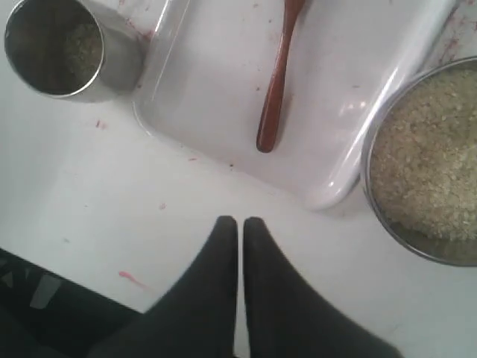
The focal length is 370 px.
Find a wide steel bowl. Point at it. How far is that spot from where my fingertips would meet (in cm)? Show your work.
Where the fingertips would meet: at (236, 259), depth: about 12.0 cm
Wide steel bowl: at (371, 161), depth: about 25.3 cm
Forward = object depth - fingertip depth = 25.3 - 12.0 = 13.3 cm
Right of the fingertips: about 9.2 cm
Down from the fingertips: about -3.2 cm
Distance = sqrt(forward^2 + right^2 + down^2) = sqrt(13.3^2 + 9.2^2 + (-3.2)^2) = 16.5 cm
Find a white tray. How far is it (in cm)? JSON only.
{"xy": [217, 104], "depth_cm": 30.8}
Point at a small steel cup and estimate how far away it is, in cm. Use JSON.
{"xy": [63, 48], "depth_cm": 27.8}
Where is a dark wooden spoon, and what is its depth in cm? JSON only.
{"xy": [276, 82], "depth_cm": 29.6}
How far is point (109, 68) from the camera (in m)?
0.234
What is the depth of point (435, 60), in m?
0.291
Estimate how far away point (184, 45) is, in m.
0.305
